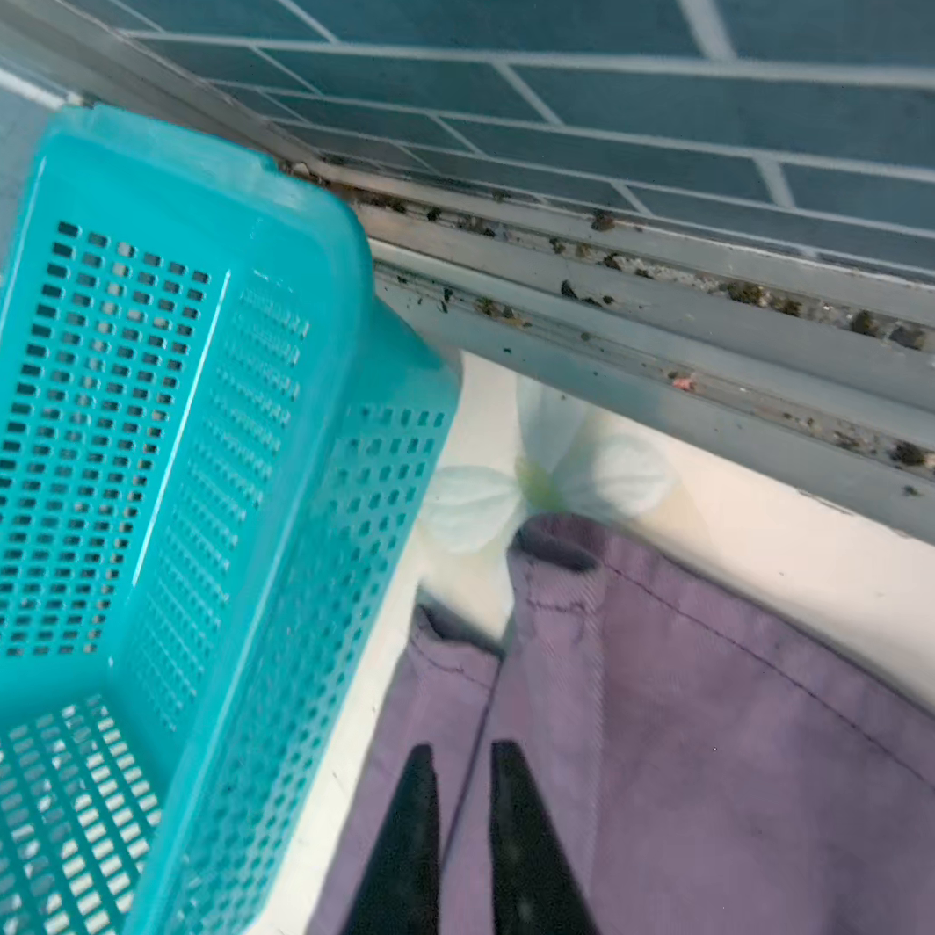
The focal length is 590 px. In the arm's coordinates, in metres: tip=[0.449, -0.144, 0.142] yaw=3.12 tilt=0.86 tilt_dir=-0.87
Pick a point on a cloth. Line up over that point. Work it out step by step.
Cloth: at (761, 798)
Going straight down, the gripper lands at: (688, 637)
Gap right in the picture: about 0.019 m
Gap up in the picture: about -0.043 m
Picture right, in the arm's axes = (cos(yaw), sin(yaw)) = (cos(3.12), sin(3.12)) = (-1.000, 0.022)
Picture up, in the arm's axes = (-sin(yaw), cos(yaw)) = (-0.022, -1.000)
Move = gap right * picture right + gap up * picture up = 0.019 * (-1.000, 0.022) + (-0.043) * (-0.022, -1.000) = (-0.018, 0.043) m
Target = tip + move = (0.449, -0.144) + (-0.018, 0.043) = (0.431, -0.101) m
Distance to move = sqrt((-0.018)^2 + 0.043^2) = 0.047 m
Lined up to begin with (within 0.02 m)? 0.047 >= 0.02, so no
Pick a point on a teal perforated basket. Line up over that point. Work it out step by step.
Teal perforated basket: at (210, 414)
Going straight down, the gripper lands at: (688, 637)
Gap right in the picture: about -0.276 m
Gap up in the picture: about 0.093 m
Picture right, in the arm's axes = (cos(yaw), sin(yaw)) = (cos(3.12), sin(3.12)) = (-1.000, 0.022)
Picture up, in the arm's axes = (-sin(yaw), cos(yaw)) = (-0.022, -1.000)
Move = gap right * picture right + gap up * picture up = -0.276 * (-1.000, 0.022) + 0.093 * (-0.022, -1.000) = (0.274, -0.099) m
Target = tip + move = (0.449, -0.144) + (0.274, -0.099) = (0.723, -0.243) m
Distance to move = sqrt(0.274^2 + (-0.099)^2) = 0.291 m
Lined up to begin with (within 0.02 m)? 0.291 >= 0.02, so no
